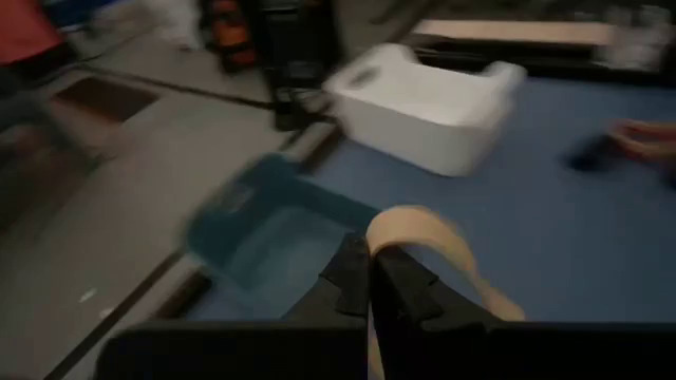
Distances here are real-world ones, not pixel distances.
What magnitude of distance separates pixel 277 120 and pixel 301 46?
537 mm

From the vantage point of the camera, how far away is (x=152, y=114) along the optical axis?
267.8 centimetres

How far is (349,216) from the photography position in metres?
0.364

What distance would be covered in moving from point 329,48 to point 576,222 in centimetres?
231.4

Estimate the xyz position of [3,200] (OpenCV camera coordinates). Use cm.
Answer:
(-223.9, 4.7, 225.2)

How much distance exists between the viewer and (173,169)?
6.881ft

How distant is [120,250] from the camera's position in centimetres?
169.8

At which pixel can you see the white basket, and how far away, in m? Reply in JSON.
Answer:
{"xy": [428, 100], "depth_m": 0.488}

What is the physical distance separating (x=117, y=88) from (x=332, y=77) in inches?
86.46

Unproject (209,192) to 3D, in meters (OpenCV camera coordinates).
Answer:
(-0.716, -0.002, 1.870)

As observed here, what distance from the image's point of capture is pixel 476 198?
0.373 m

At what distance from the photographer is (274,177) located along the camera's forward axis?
0.386m

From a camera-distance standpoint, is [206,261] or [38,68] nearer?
[206,261]

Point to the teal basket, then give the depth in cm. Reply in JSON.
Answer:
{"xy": [259, 234], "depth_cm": 39.1}

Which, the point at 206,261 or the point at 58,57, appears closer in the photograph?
the point at 206,261

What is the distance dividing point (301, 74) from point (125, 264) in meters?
1.618

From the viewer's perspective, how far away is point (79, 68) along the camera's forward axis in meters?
3.769

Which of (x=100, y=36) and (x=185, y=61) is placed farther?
(x=100, y=36)

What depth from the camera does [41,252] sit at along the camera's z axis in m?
1.810
